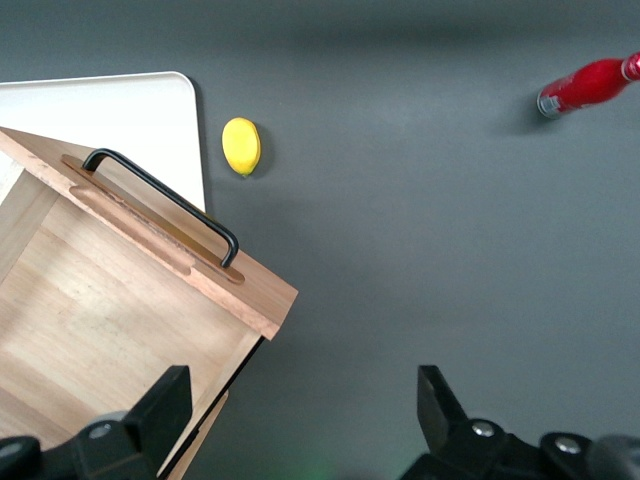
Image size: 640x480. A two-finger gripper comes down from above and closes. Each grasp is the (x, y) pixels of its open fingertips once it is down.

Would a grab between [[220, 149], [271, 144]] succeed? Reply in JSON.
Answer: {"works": true}

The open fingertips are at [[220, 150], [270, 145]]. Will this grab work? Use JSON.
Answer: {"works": true}

